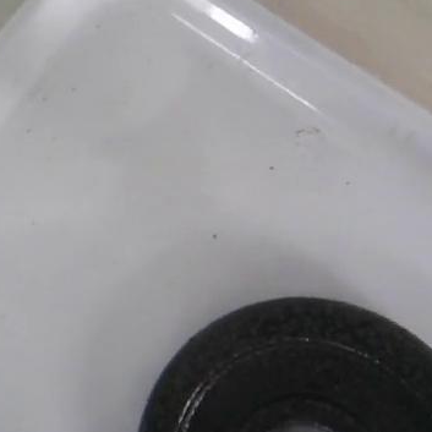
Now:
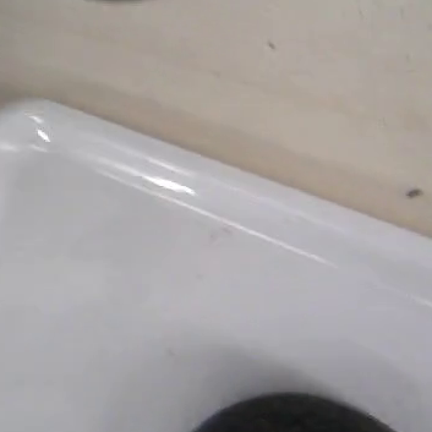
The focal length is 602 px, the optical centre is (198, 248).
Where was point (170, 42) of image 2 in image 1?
out of view
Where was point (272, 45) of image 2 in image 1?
out of view
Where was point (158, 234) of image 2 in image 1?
[244, 111]
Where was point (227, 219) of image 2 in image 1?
[325, 115]
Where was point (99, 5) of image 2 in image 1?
out of view
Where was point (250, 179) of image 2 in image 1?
[367, 78]
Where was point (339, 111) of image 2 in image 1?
out of view
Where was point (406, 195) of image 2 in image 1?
out of view
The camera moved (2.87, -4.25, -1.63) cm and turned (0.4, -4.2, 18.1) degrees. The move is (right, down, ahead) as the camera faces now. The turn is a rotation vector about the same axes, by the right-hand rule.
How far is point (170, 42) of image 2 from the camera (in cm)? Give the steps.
Same point in image 1: out of view, so can't triangulate
Depth by eye: about 21.6 cm
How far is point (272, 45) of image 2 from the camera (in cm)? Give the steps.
Same point in image 1: out of view, so can't triangulate
Depth by eye: about 20.4 cm
